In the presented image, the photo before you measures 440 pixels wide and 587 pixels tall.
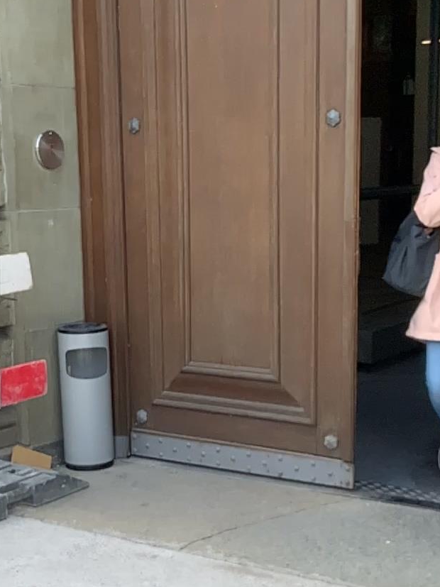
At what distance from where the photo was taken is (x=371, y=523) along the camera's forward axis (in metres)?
4.14

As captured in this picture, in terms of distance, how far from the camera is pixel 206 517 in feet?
13.9

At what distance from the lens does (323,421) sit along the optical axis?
459 cm

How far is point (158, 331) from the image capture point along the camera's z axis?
16.4 ft

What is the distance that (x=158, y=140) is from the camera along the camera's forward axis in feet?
16.0

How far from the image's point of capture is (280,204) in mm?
4554

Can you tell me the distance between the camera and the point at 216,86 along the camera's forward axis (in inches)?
184

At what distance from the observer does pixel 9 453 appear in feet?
15.7
